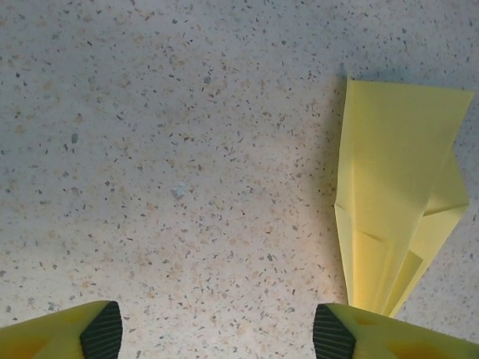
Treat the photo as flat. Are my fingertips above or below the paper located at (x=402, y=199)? below
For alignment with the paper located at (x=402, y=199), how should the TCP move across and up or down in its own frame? right 121 mm; down 23 mm
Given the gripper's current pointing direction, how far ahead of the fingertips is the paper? 124 mm
